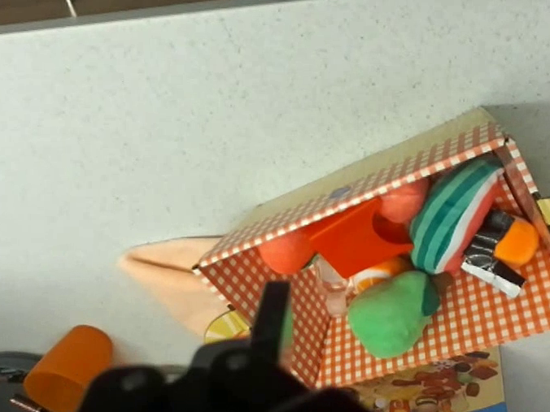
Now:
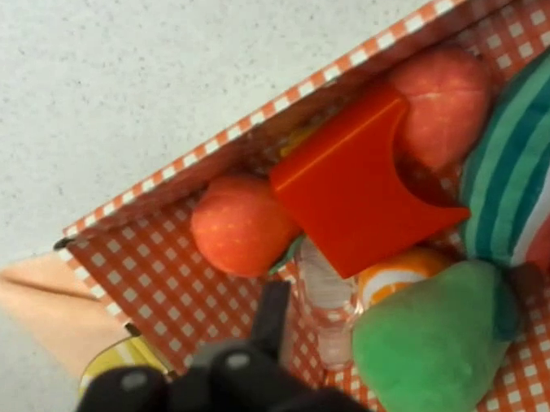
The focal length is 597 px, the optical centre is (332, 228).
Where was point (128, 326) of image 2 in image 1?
[229, 305]
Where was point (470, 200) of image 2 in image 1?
[414, 240]
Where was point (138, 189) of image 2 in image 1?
[240, 245]
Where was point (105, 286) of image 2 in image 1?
[217, 286]
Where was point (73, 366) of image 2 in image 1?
[173, 307]
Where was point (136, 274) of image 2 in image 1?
[230, 277]
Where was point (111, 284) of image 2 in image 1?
[219, 284]
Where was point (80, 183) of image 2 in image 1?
[181, 205]
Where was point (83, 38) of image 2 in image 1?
[188, 129]
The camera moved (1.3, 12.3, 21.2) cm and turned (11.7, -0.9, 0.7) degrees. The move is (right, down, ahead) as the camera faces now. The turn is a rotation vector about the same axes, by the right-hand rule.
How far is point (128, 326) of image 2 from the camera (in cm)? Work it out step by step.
In image 1: (229, 305)
Lens distortion: small
With the camera's turn undone = (229, 305) rotated by (-11.7, 0.9, -0.7) degrees = (236, 435)
Shift in y = 435 - 326 = 109 px
Pixels from centre = 435 - 228 = 207 px
Depth = (focal length × move down - pixels from centre × move ahead) / shift = (597 × 12.3 - 207 × 21.2) / 109 = (7343.1 - 4388.4) / 109 = 2954.7 / 109 = 27.1 cm
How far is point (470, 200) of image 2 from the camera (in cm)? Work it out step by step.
In image 1: (414, 240)
Lens distortion: small
With the camera's turn undone = (414, 240) rotated by (-11.7, 0.9, -0.7) degrees = (427, 363)
Shift in y = 363 - 200 = 163 px
Pixels from centre = 363 - 228 = 135 px
Depth = (focal length × move down - pixels from centre × move ahead) / shift = (597 × 12.3 - 135 × 21.2) / 163 = (7343.1 - 2862) / 163 = 4481.1 / 163 = 27.5 cm
